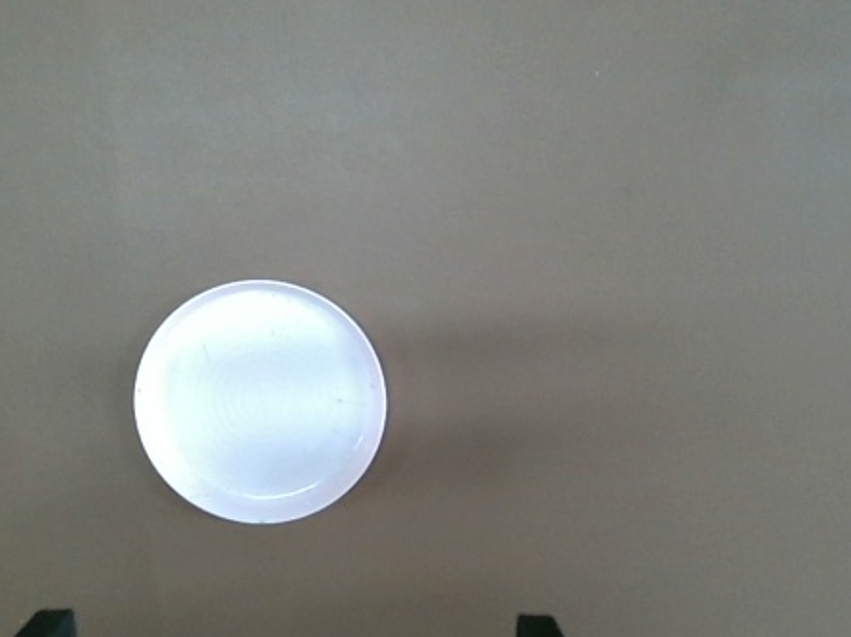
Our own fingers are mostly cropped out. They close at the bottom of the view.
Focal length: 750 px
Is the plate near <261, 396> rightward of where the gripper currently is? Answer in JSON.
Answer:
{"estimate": false}
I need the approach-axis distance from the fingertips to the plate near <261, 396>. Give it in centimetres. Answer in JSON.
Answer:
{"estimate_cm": 40.3}
